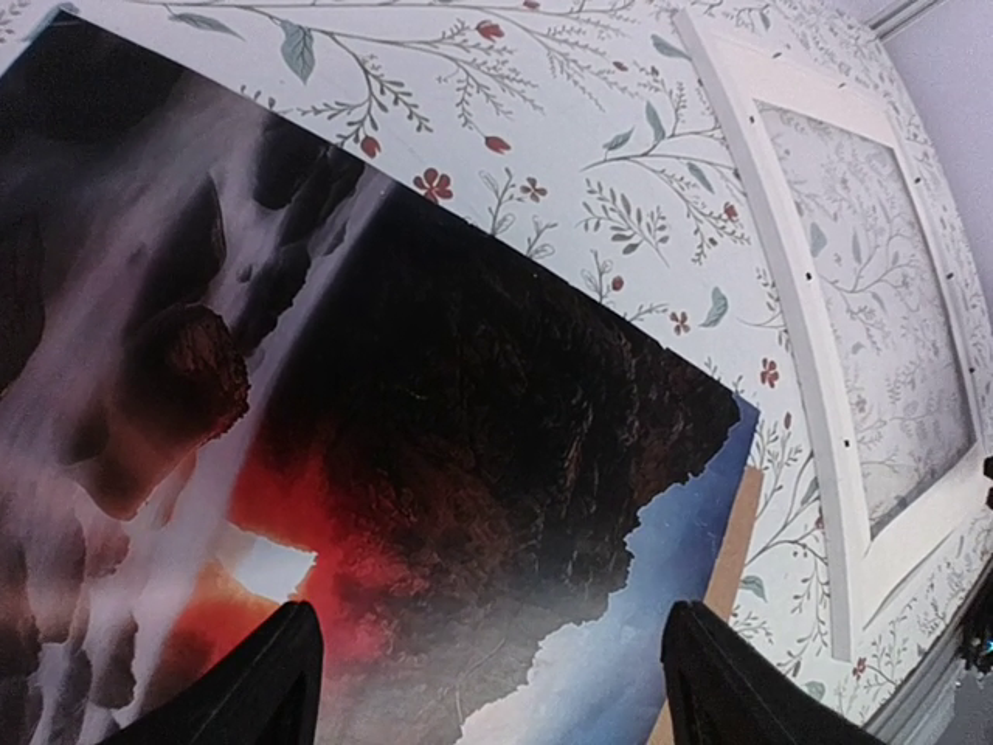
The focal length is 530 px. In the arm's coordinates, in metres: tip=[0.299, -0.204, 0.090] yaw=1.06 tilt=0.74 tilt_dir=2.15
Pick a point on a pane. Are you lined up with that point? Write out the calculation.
Pane: pixel (877, 275)
Spot straight below the gripper: (397, 562)
Error right in the picture ~ 0.361 m
Error up in the picture ~ 0.168 m
Picture right, in the arm's axes = (cos(yaw), sin(yaw)) = (cos(1.06), sin(1.06)) = (0.489, 0.872)
Picture up, in the arm's axes = (-sin(yaw), cos(yaw)) = (-0.872, 0.489)
Move = error right * picture right + error up * picture up = 0.361 * (0.489, 0.872) + 0.168 * (-0.872, 0.489) = (0.030, 0.397) m
New position = tip + move = (0.299, -0.204) + (0.030, 0.397) = (0.329, 0.193) m
Length of the move = sqrt(0.030**2 + 0.397**2) = 0.398 m
Lined up (within 0.02 m)? 0.398 >= 0.02, so no
